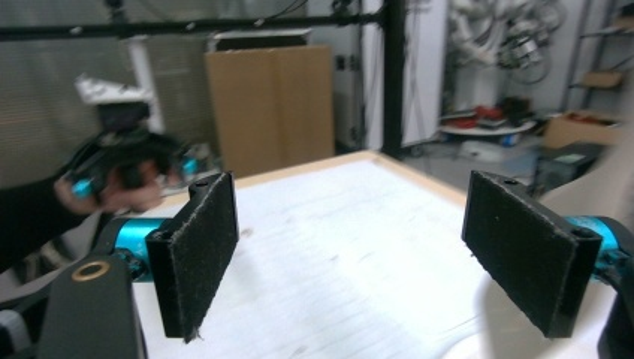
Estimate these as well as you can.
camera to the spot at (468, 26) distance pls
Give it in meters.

2.689

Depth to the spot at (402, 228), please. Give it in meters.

0.494

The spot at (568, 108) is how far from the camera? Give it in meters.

2.924

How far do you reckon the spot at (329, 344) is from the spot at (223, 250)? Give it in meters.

0.268

